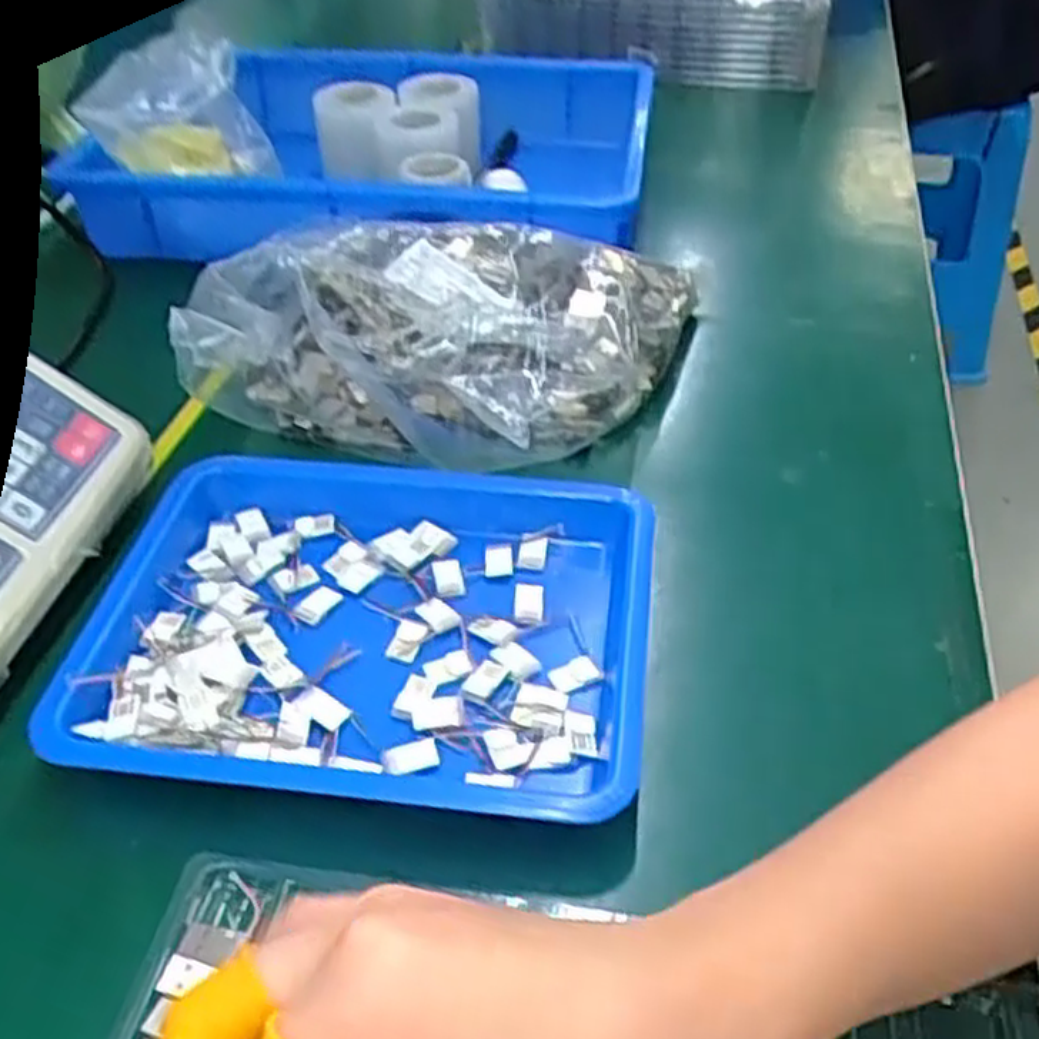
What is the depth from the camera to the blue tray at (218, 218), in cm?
73.5
